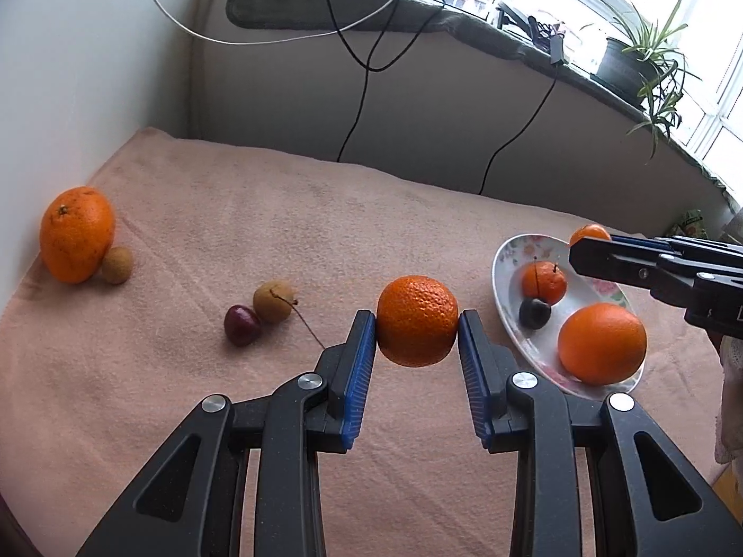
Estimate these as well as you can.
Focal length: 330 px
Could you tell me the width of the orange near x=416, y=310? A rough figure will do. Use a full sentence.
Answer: The estimated width of the orange near x=416, y=310 is 1 in.
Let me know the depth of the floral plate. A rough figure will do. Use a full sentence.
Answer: In this image, the depth of the floral plate is roughly 12 in.
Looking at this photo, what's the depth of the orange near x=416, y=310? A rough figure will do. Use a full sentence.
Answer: The distance from the camera to the orange near x=416, y=310 is 4 in.
